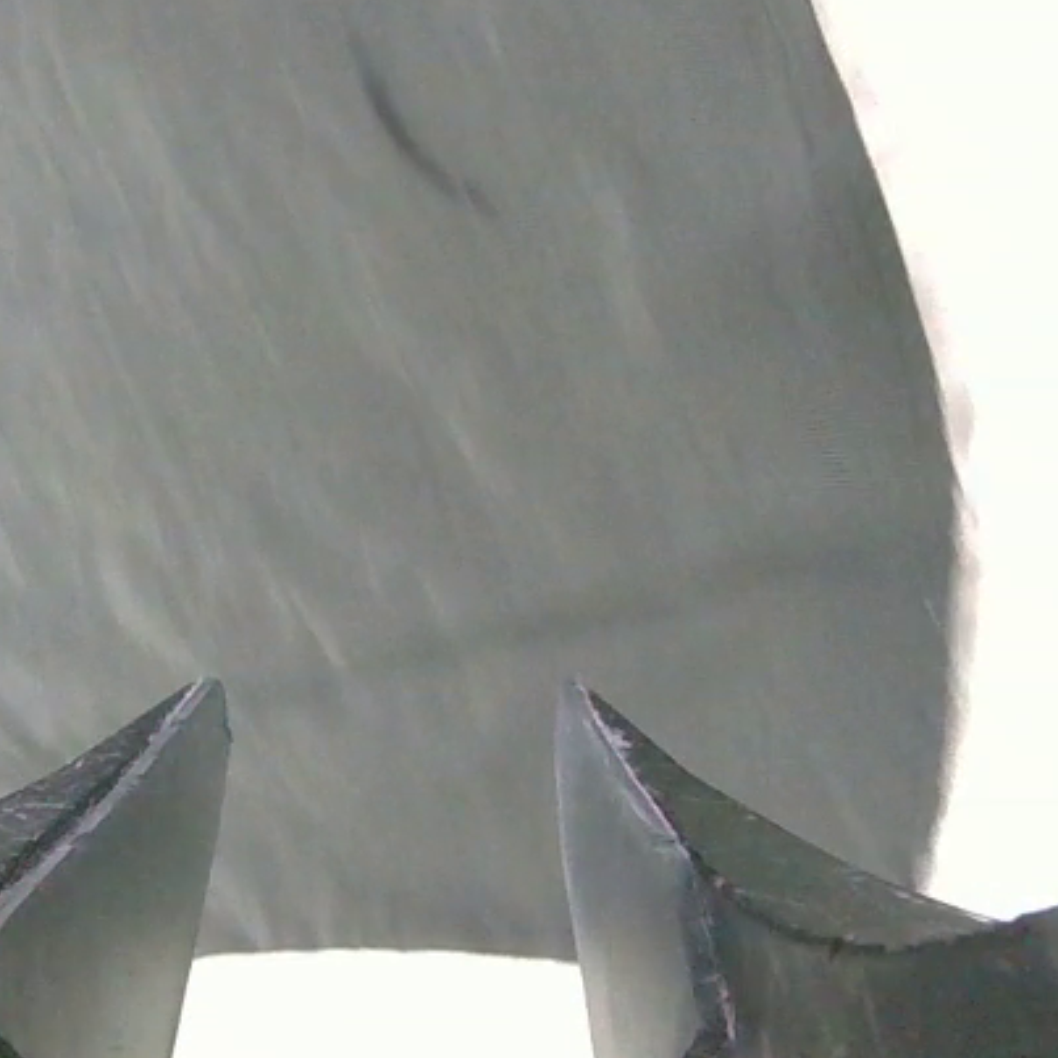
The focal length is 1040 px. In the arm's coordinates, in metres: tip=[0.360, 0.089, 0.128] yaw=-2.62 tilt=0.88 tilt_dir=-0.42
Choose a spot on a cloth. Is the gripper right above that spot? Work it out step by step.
Cloth: at (324, 376)
Going straight down, the gripper lands at: (690, 579)
Error right in the picture ≈ -0.107 m
Error up in the picture ≈ 0.047 m
Picture right, in the arm's axes = (cos(yaw), sin(yaw)) = (cos(-2.62), sin(-2.62)) = (-0.867, -0.498)
Picture up, in the arm's axes = (-sin(yaw), cos(yaw)) = (0.498, -0.867)
Move = error right × picture right + error up × picture up = -0.107 × (-0.867, -0.498) + 0.047 × (0.498, -0.867) = (0.116, 0.013) m
Goal = tip + move = (0.360, 0.089) + (0.116, 0.013) = (0.476, 0.102) m
Distance to move = √(0.116² + 0.013²) = 0.117 m
Lined up (within 0.02 m)? 0.117 ≥ 0.02, so no
